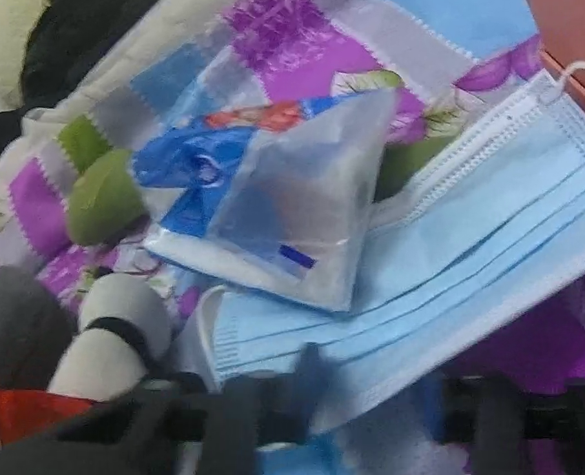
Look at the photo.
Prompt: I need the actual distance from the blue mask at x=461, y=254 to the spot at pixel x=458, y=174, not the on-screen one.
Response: Approx. 3.7cm.

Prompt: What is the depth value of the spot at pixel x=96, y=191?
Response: Approx. 41.1cm.

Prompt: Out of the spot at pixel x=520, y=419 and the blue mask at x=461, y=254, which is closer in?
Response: The spot at pixel x=520, y=419.

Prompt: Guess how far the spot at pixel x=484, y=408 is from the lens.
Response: Approx. 8.7cm.

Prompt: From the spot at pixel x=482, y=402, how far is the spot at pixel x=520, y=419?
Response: Approx. 1.0cm.

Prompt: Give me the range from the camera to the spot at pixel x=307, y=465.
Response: Approx. 17.0cm.

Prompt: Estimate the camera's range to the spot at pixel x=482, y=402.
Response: Approx. 8.9cm.

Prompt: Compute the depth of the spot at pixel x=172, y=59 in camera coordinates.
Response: Approx. 45.3cm.

